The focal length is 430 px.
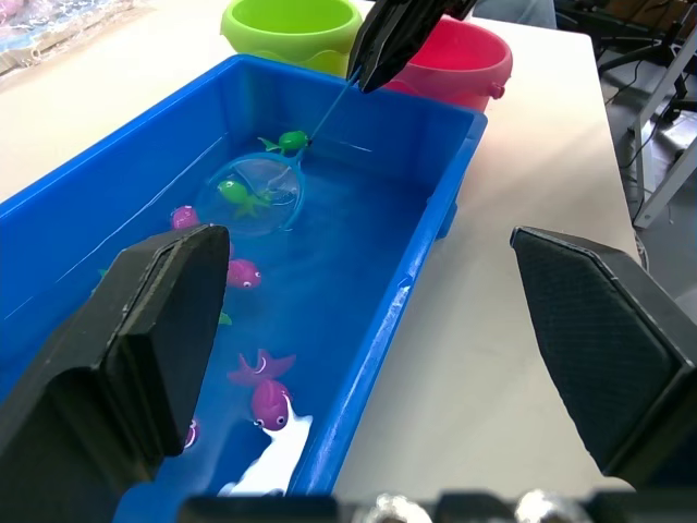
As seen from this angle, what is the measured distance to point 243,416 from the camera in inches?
7.80

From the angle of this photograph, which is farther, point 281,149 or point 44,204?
point 281,149

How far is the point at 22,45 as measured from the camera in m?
0.46

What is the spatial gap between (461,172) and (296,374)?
140 mm

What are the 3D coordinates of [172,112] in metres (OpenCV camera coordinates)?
(-0.110, -0.090, 0.264)

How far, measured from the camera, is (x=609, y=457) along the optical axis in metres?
0.07

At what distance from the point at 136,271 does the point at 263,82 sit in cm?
28.4

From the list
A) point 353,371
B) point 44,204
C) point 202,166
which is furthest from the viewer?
point 202,166

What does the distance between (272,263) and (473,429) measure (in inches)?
5.78

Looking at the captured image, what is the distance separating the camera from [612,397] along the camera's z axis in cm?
6.6

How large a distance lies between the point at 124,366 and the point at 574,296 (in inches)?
2.87

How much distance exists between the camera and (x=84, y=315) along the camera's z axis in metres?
0.06

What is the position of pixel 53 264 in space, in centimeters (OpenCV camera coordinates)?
(-15.6, 0.3, 22.3)

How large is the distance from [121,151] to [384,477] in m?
0.22

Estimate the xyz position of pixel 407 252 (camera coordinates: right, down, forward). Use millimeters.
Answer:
(27, -3, 198)

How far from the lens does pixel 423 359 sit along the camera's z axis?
0.783 feet

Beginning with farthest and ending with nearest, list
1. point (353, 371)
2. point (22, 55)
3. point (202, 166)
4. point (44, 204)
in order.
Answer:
point (22, 55)
point (202, 166)
point (44, 204)
point (353, 371)

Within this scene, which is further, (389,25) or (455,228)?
(455,228)

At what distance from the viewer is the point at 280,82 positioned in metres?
0.31

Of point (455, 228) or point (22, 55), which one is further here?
point (22, 55)

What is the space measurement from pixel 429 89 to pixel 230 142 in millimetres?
152

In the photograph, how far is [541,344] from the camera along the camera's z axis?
0.291 ft

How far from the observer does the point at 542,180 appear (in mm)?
376
